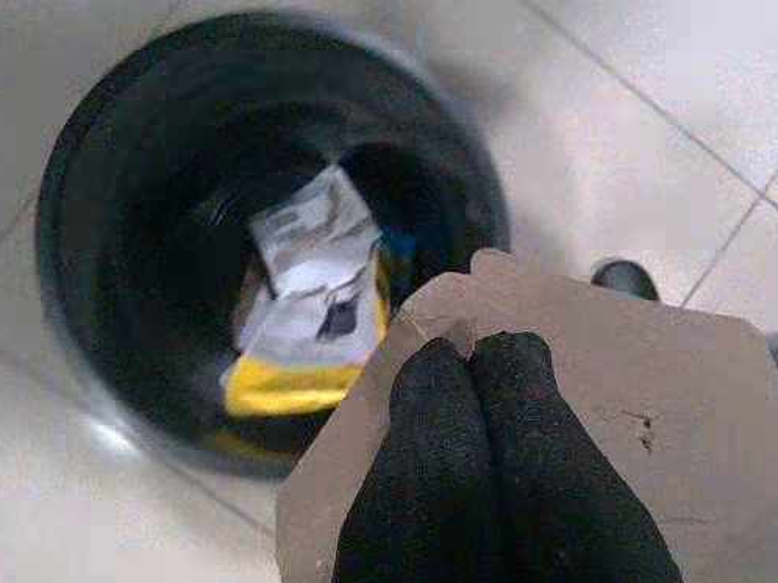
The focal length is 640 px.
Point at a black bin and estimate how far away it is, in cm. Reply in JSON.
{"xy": [121, 216], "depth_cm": 39.7}
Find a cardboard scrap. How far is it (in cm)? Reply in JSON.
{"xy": [713, 450], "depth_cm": 12.7}
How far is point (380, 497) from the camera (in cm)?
6.5
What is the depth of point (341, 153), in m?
0.56
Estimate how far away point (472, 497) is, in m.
0.07
